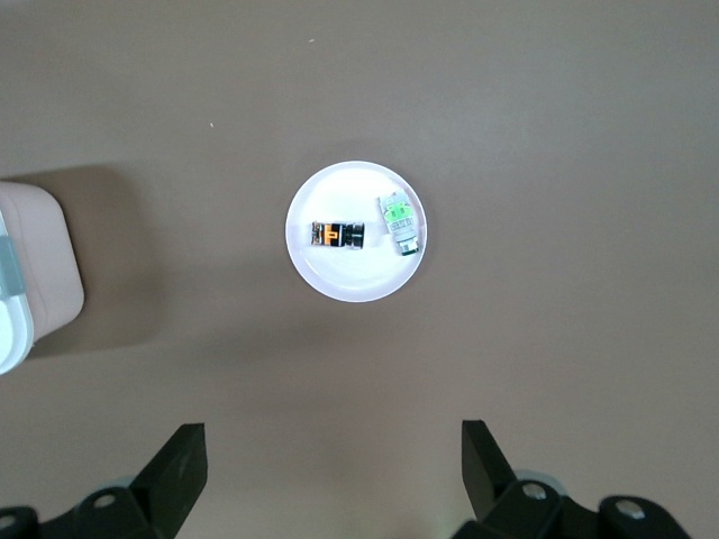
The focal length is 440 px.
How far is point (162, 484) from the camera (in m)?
0.117
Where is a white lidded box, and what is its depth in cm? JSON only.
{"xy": [35, 270], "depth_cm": 50.0}
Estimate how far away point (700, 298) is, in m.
0.578
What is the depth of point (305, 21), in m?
0.538
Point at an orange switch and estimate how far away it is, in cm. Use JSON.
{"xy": [337, 236], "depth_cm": 54.9}
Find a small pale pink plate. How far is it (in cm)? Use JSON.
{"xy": [354, 283], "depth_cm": 59.0}
